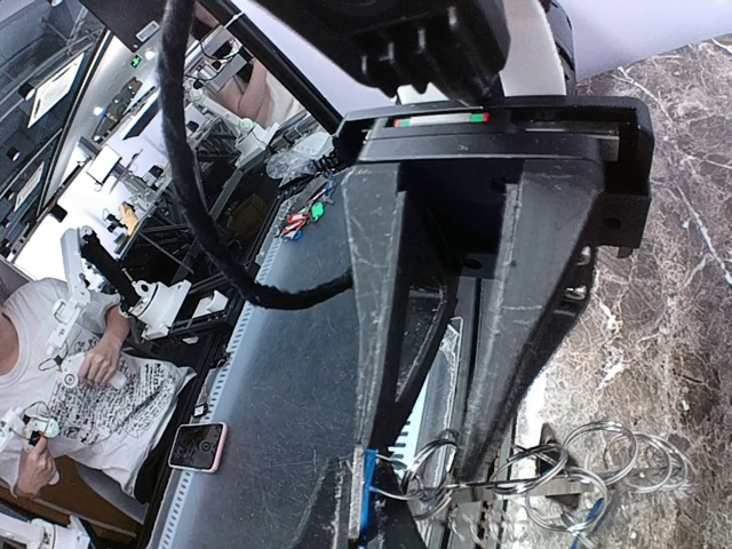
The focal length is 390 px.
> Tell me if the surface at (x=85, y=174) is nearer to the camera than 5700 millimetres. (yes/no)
yes
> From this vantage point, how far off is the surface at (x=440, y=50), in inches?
approximately 2.4 inches
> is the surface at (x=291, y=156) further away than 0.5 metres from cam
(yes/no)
yes
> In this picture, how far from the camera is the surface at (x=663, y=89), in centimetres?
approximately 34.3 centimetres
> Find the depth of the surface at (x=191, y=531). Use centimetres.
approximately 43.6 centimetres
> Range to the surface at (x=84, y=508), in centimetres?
approximately 161.8 centimetres
